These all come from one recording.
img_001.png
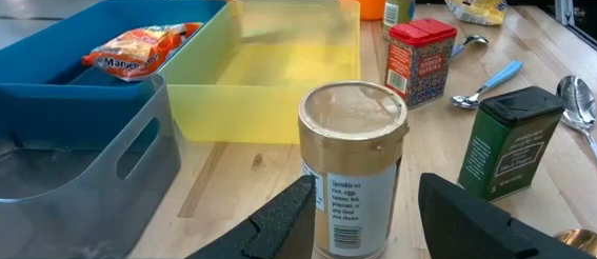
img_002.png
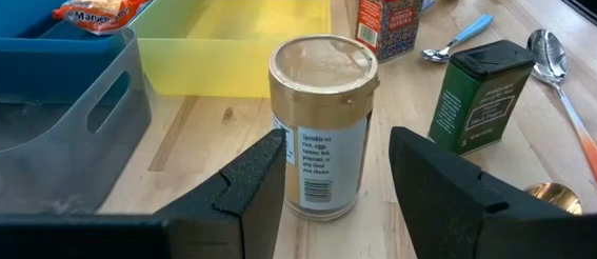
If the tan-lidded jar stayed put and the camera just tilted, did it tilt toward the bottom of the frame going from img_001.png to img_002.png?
yes
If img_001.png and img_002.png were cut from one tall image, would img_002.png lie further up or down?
down
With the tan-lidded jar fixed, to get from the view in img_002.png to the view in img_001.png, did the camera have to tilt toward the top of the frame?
yes
